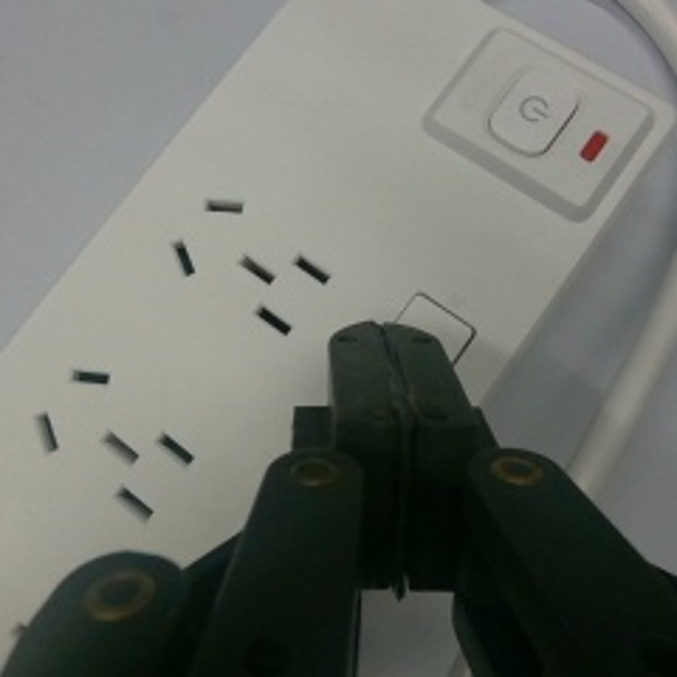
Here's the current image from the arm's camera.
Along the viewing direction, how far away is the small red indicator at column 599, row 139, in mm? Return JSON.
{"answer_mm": 120}
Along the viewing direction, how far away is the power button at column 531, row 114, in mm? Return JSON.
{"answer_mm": 122}
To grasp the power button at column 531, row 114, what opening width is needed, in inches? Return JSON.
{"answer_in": 0.5}
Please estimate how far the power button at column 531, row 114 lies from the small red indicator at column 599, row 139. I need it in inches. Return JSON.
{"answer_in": 0.6}
